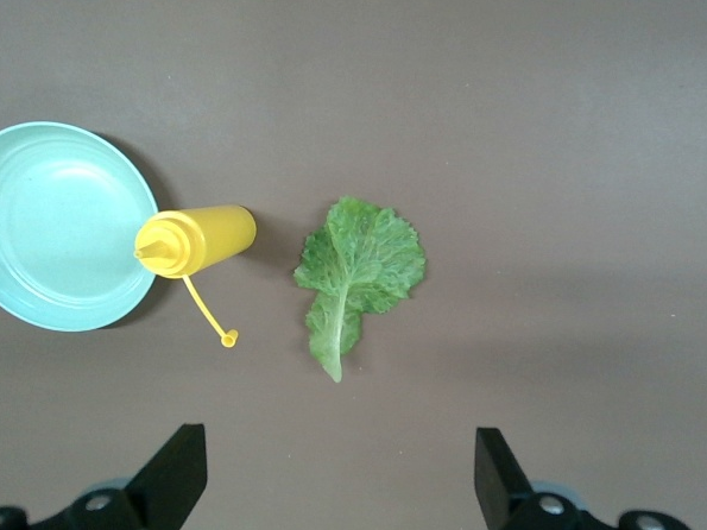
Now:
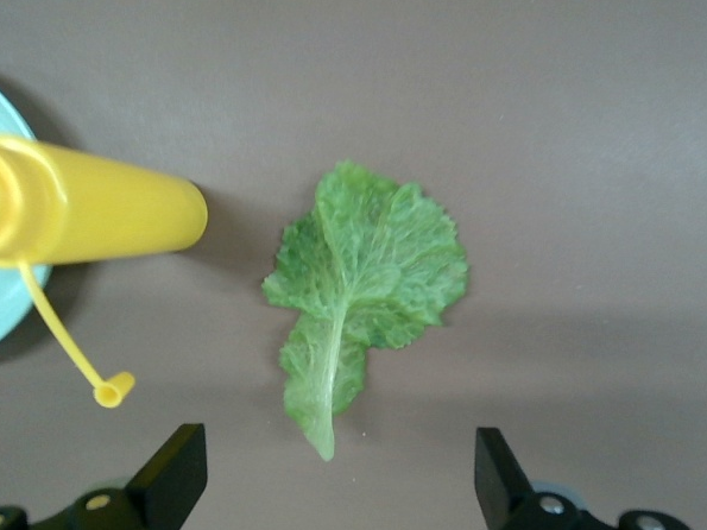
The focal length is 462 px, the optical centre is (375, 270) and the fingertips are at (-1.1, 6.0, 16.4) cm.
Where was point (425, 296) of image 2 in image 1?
[397, 280]
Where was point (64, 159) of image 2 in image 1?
[197, 216]
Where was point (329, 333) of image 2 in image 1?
[337, 304]
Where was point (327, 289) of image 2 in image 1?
[335, 276]
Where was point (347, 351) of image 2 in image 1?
[348, 316]
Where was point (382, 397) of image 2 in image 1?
[372, 343]
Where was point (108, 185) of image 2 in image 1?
[215, 227]
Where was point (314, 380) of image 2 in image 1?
[328, 334]
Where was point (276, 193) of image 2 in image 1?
[300, 213]
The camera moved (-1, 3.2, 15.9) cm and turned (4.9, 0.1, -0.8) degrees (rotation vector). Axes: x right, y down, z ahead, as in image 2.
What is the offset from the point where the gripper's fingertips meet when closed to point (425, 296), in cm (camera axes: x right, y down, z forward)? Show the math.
In image 1: (397, 280)
Lens distortion: small
Without the rotation = (397, 280) rotated by (-4.9, -0.1, 0.8) degrees = (396, 320)
Disparity in x = 396 - 425 = -29 px
Pixels from centre = 396 - 375 = 21 px
Depth = (focal length * move right - pixels from centre * move ahead) / disparity = (462 * (-1) - 21 * 15.9) / (-29) = (-462 - 333.9) / (-29) = -795.9 / (-29) = 27.4 cm
Right of the camera = (x - centre x) * depth / focal length = (425 - 375) * 27.4 / 462 = 3.0 cm
Down from the camera = (y - centre y) * depth / focal length = (296 - 270) * 27.4 / 462 = 1.5 cm
From the fingertips = (right, down, depth) - fingertips = (3.0, 1.5, 27.4) - (-1.1, 6.0, 16.4) = (4.1, -4.5, 11.0) cm
Would closing now pinch that exact spot? no
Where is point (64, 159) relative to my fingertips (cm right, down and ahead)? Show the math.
In image 1: (197, 216)
Lens distortion: small
Without the rotation = (197, 216) rotated by (-4.9, -0.1, 0.8) degrees = (198, 253)
Disparity in x = 198 - 64 = 134 px
Pixels from centre = 198 - 375 = -177 px
Depth = (focal length * move right - pixels from centre * move ahead) / disparity = (462 * (-1) - (-177) * 15.9) / 134 = (-462 - (-2814.3)) / 134 = 2352.3 / 134 = 17.6 cm
Right of the camera: about -12.0 cm
Down from the camera: about -4.3 cm
From the fingertips = (right, down, depth) - fingertips = (-12.0, -4.3, 17.6) - (-1.1, 6.0, 16.4) = (-10.9, -10.3, 1.2) cm
Would closing now pinch that exact spot? no
